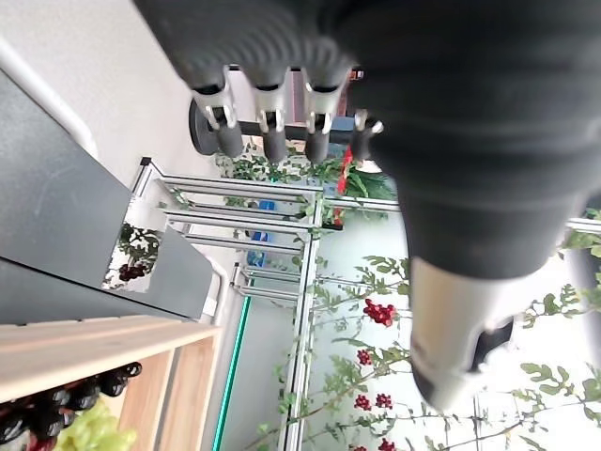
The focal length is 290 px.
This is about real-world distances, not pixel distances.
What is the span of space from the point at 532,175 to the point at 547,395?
95.5cm

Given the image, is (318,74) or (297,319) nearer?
(318,74)

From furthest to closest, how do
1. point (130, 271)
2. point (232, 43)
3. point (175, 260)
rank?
point (175, 260)
point (130, 271)
point (232, 43)

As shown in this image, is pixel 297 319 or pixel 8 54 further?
pixel 297 319

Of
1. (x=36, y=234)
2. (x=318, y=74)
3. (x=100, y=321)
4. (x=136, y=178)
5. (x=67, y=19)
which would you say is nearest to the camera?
(x=318, y=74)

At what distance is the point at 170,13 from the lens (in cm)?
6.7

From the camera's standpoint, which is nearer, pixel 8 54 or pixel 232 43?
pixel 232 43

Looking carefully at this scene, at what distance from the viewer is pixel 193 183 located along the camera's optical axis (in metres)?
1.059

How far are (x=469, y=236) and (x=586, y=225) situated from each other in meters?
1.099

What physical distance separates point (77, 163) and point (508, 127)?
0.393 metres

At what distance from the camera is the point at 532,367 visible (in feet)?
2.522

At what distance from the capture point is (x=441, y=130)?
0.054 metres

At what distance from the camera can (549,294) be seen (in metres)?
0.782

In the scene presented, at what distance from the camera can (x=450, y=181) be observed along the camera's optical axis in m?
0.057

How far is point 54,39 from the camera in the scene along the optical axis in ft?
2.099

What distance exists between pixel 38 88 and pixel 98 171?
43.3cm

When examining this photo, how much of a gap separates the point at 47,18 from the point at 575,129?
3.103ft

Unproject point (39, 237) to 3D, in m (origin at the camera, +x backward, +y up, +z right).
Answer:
(-0.278, 0.006, -0.253)

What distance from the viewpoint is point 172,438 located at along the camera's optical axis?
1.197 feet

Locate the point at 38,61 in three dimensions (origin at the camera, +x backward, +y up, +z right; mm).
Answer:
(-605, 379, -561)

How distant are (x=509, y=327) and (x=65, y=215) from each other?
1.255 feet

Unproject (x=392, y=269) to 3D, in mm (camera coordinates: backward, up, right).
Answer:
(-970, -87, 282)

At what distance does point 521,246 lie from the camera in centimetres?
5.9
